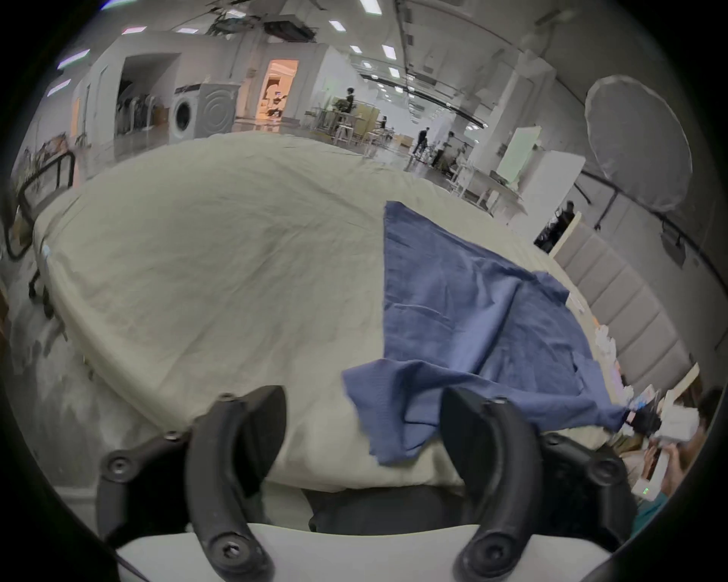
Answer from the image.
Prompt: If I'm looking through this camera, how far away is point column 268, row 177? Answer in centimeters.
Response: About 36.1 centimetres

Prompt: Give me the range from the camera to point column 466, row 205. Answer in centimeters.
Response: About 86.0 centimetres

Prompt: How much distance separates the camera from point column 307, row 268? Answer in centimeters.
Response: About 22.0 centimetres

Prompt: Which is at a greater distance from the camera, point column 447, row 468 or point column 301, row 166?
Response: Point column 301, row 166

